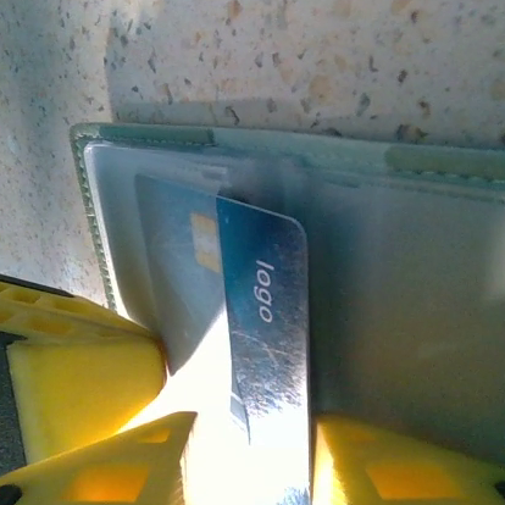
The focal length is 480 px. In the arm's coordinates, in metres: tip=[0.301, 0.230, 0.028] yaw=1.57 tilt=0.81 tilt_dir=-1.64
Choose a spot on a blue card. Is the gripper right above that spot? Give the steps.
Blue card: pixel (264, 301)
Going straight down, the gripper lands at: (278, 417)
Gap right in the picture ≈ -0.004 m
Gap up in the picture ≈ 0.026 m
Picture right, in the arm's axes = (cos(yaw), sin(yaw)) = (cos(1.57), sin(1.57)) = (0.001, 1.000)
Picture up, in the arm's axes = (-sin(yaw), cos(yaw)) = (-1.000, 0.001)
Move = gap right × picture right + gap up × picture up = -0.004 × (0.001, 1.000) + 0.026 × (-1.000, 0.001) = (-0.026, -0.004) m
Goal = tip + move = (0.301, 0.230) + (-0.026, -0.004) = (0.275, 0.226) m
Distance to move = √((-0.026)² + (-0.004)²) = 0.026 m
Lined up (within 0.02 m)? 0.026 ≥ 0.02, so no
